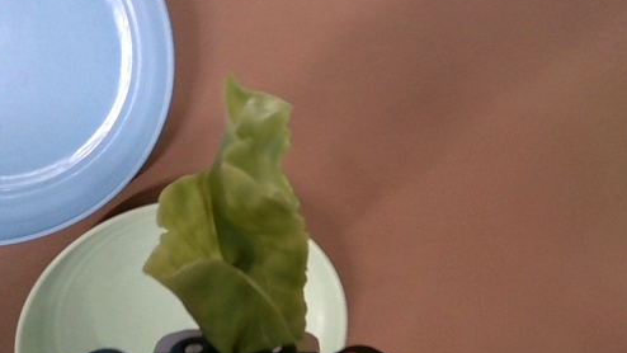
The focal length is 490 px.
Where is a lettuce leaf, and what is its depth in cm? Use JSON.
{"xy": [230, 255], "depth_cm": 12.2}
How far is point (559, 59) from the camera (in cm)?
31.7
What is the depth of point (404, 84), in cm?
30.1
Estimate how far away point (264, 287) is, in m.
0.121
